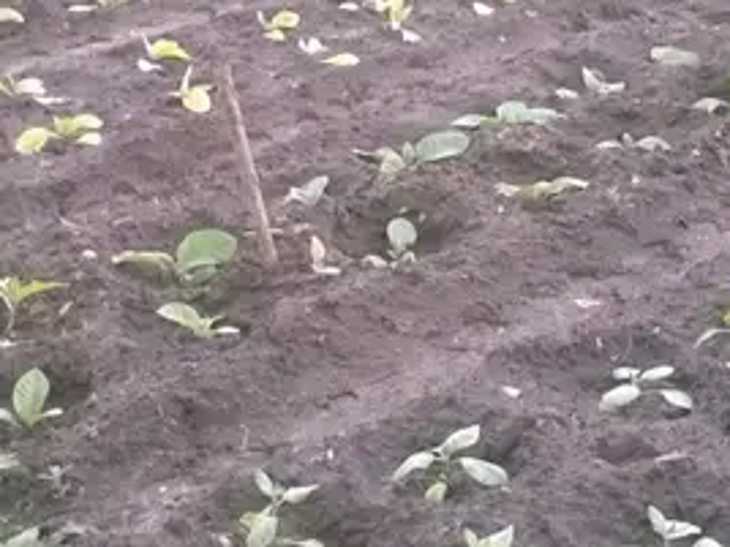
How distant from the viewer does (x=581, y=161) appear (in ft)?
16.8

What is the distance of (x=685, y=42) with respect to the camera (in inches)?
240

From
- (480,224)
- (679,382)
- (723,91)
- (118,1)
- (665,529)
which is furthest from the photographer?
(118,1)

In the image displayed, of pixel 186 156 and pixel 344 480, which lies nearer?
pixel 344 480

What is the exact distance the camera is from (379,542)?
347 centimetres

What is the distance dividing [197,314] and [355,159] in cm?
111

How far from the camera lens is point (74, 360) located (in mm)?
4144

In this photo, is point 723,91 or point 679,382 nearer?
point 679,382

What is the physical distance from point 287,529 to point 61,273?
1284mm

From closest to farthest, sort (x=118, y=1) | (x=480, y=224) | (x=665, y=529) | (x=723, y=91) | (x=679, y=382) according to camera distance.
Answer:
(x=665, y=529) → (x=679, y=382) → (x=480, y=224) → (x=723, y=91) → (x=118, y=1)

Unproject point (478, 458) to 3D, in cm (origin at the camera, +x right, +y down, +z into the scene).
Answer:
(24, 39, 371)

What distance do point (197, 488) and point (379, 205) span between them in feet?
4.61

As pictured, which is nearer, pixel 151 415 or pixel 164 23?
pixel 151 415

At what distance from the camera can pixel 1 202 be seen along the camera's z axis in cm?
508

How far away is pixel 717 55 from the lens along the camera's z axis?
19.2 feet

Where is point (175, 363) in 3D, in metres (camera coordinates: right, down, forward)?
(-0.44, 0.21, 4.13)

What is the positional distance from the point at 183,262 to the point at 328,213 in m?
0.49

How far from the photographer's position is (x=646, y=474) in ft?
11.8

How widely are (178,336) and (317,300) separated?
1.12 ft

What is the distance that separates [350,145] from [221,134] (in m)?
0.41

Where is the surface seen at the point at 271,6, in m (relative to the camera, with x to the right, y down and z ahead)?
(-0.35, -1.01, 6.67)

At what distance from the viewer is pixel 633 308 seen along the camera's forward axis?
14.1 feet

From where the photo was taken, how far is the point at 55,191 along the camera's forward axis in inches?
203
